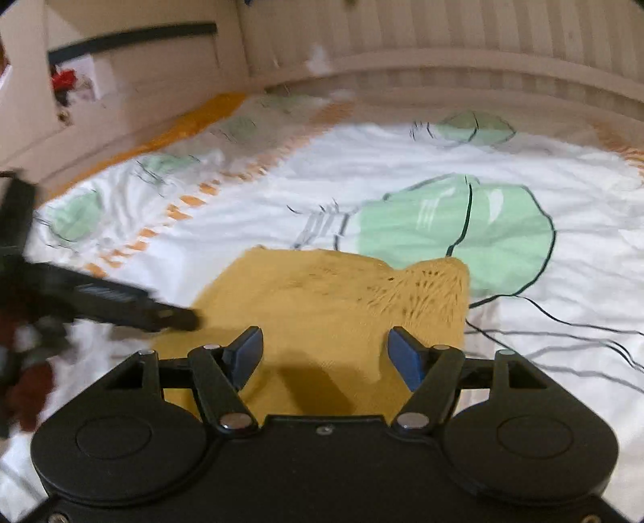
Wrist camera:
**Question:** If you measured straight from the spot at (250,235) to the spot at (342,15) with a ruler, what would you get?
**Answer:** 1036 mm

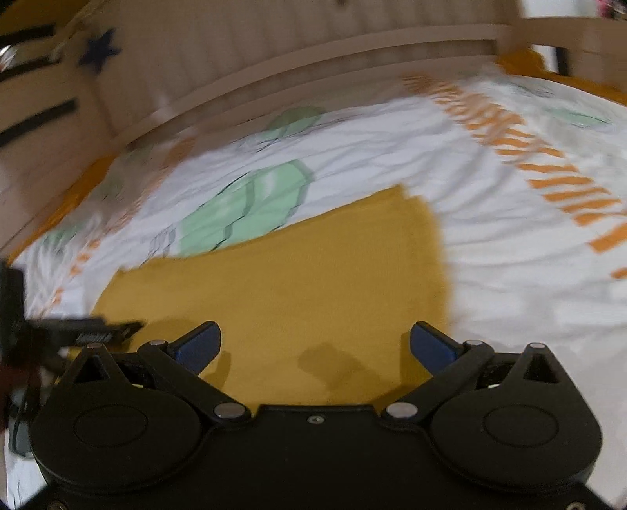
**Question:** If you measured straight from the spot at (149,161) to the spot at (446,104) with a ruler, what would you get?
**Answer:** 1007 mm

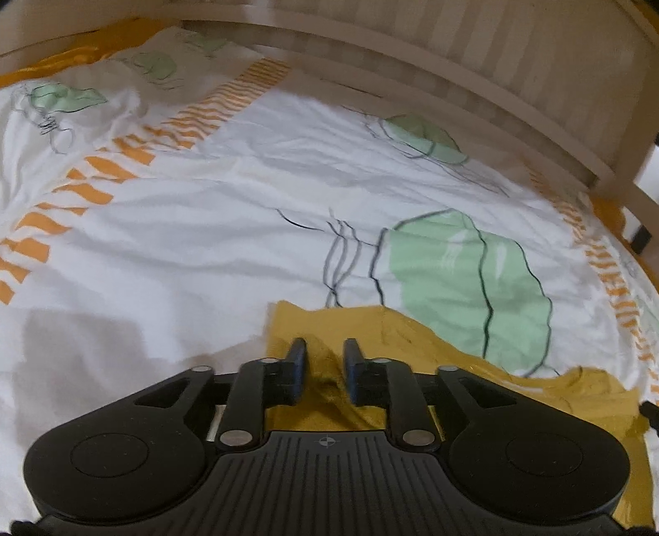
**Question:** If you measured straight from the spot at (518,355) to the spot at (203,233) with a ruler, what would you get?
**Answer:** 310 mm

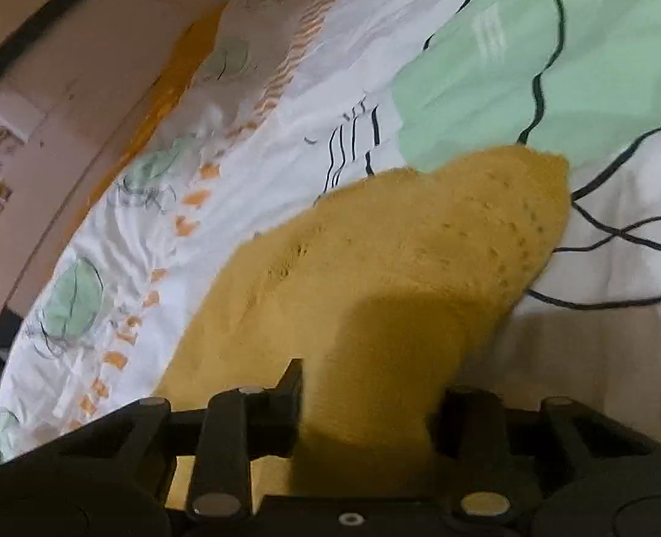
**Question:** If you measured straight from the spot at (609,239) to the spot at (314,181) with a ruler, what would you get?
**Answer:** 230 mm

